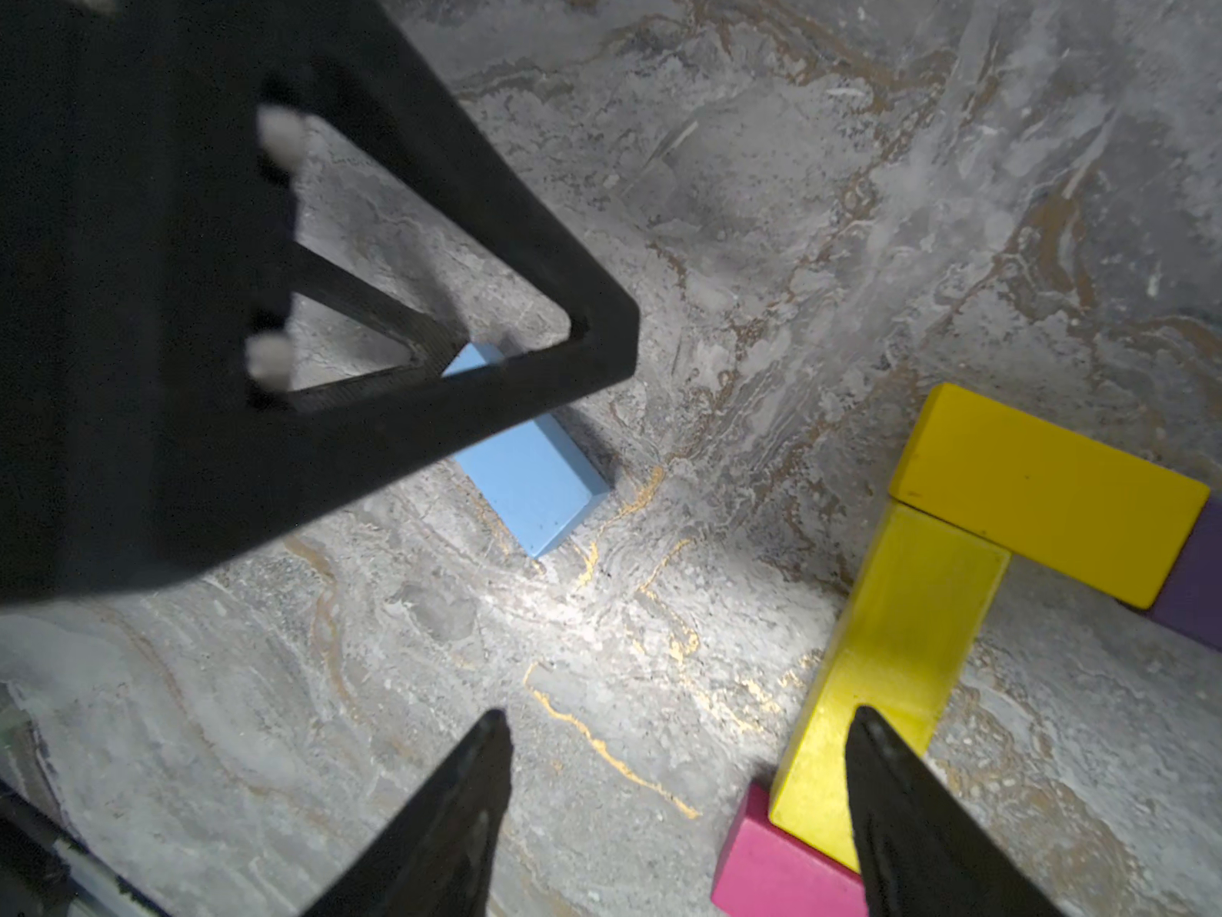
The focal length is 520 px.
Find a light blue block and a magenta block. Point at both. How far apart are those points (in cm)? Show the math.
Light blue block: at (534, 476), depth ≈ 15.5 cm
Magenta block: at (775, 876), depth ≈ 14.3 cm
Offset across the image ≈ 12.5 cm
Depth offset = 15.5 - 14.3 = 1.2 cm
Straight-line distance = √(offset across the image² + depth offset²) = √(12.5² + 1.2²) = 12.6 cm
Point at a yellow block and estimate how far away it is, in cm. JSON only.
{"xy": [933, 572], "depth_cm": 13.2}
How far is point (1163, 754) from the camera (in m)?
0.137
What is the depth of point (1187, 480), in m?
0.118
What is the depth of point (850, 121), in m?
0.151
